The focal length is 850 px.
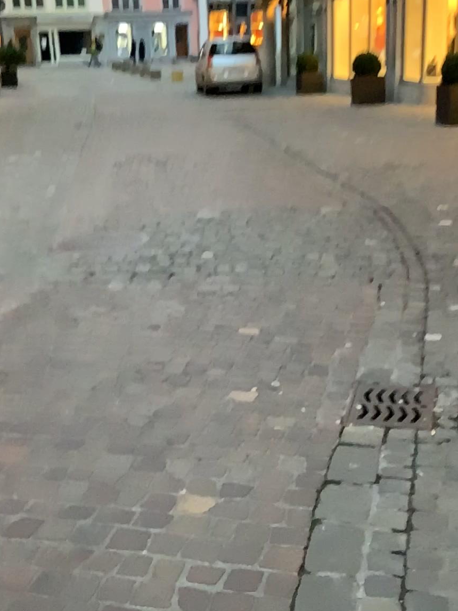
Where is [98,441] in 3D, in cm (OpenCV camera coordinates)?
(-45, 48, 296)

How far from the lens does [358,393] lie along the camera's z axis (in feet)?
11.0

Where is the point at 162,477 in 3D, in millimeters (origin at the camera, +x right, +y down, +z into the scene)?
(-213, 551, 2693)

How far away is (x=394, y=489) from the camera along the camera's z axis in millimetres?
2597

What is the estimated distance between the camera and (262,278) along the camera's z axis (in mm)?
4789

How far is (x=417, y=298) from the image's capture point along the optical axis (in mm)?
4456

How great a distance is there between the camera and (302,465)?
276cm

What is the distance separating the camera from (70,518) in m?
2.47

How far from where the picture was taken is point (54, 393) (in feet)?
11.2

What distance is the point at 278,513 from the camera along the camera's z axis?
2.47 metres

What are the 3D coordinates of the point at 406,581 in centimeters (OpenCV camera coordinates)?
(45, 71, 213)

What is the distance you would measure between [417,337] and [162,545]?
2.02 meters

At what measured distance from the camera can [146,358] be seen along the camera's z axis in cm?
378
